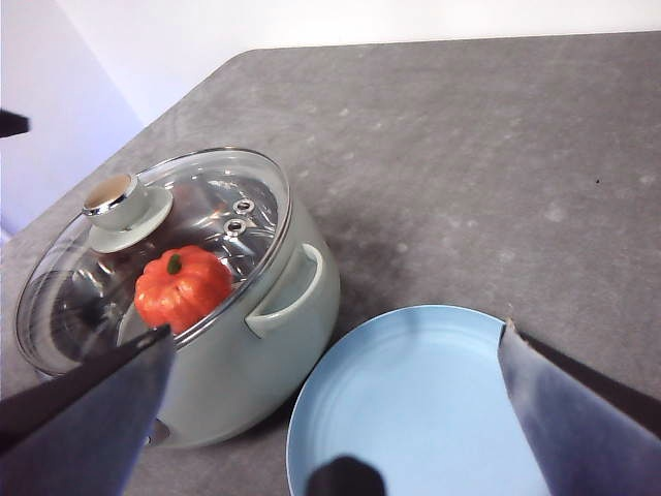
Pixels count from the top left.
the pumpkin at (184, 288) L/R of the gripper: Left
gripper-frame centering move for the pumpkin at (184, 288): Left 5.0 in, down 3.9 in
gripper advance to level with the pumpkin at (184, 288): 9.2 in
